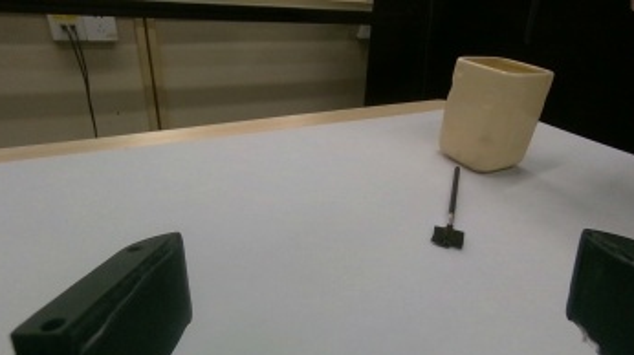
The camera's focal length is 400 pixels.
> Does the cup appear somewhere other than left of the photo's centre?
yes
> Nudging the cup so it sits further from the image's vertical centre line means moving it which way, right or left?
right
